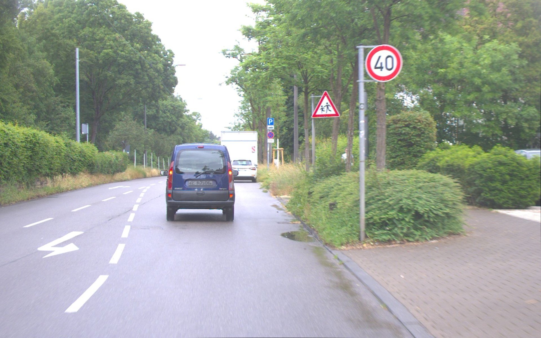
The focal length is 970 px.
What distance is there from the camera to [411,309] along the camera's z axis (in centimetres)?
934

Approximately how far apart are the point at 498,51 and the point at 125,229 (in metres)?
23.7

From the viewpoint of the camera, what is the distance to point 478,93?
3904 cm

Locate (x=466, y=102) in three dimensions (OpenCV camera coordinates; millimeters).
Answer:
(7822, -2479, 38188)

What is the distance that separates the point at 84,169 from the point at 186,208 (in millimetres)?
28620

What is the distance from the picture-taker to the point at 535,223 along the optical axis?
17.9m

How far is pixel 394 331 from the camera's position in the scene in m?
8.41

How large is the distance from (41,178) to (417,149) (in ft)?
49.0

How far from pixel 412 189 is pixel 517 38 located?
25.7 meters

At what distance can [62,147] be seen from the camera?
138 ft

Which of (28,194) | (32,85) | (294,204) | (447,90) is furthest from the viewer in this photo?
(32,85)

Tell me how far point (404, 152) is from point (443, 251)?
20398 millimetres

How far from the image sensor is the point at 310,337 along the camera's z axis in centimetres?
813

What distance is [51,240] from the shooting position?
56.3ft

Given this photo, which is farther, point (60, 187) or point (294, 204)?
point (60, 187)

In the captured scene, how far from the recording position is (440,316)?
882cm

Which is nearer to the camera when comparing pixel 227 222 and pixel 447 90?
pixel 227 222

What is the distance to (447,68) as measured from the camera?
126 feet

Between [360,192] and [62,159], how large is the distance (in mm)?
27226

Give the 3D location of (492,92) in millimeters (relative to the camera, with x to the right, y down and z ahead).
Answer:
(8802, -2850, 37961)

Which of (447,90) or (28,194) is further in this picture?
(447,90)

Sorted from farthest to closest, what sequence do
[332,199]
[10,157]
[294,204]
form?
1. [10,157]
2. [294,204]
3. [332,199]

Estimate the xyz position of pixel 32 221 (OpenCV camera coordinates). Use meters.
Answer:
(-5.33, 1.26, 21.80)
